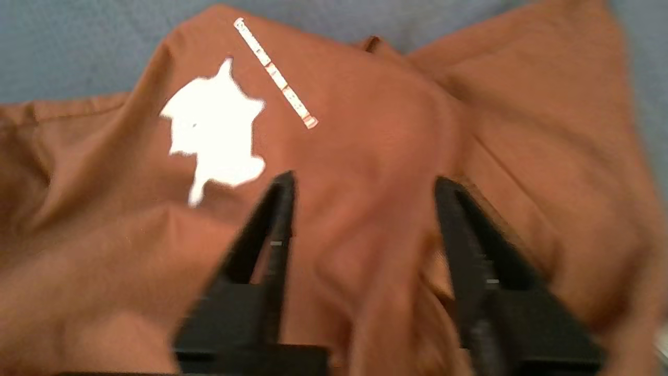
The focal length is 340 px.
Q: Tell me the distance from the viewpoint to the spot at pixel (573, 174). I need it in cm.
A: About 15.4 cm
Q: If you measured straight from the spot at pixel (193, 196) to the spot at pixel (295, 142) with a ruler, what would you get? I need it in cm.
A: About 5.8 cm
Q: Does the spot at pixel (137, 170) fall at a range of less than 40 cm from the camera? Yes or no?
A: Yes
